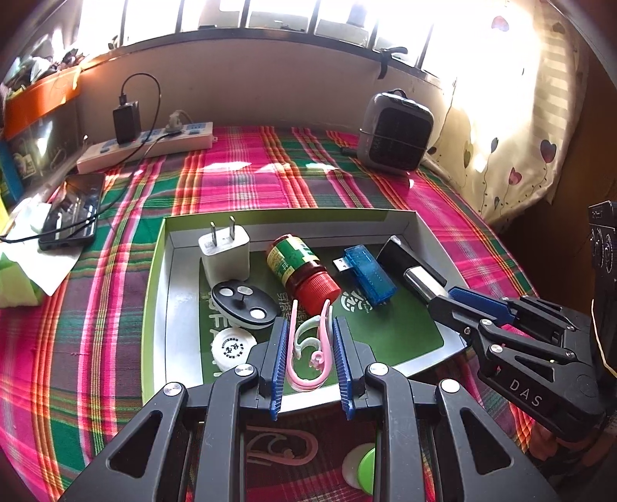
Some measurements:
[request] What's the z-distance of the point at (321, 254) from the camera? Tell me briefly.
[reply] Estimated at 21.1 cm.
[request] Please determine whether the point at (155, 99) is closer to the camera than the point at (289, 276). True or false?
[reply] false
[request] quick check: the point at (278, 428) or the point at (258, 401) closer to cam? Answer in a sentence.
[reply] Pretty sure it's the point at (258, 401).
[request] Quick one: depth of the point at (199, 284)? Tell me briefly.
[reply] Somewhere near 16.7 cm.
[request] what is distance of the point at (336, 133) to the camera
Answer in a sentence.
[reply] It's roughly 46.6 cm from the lens.
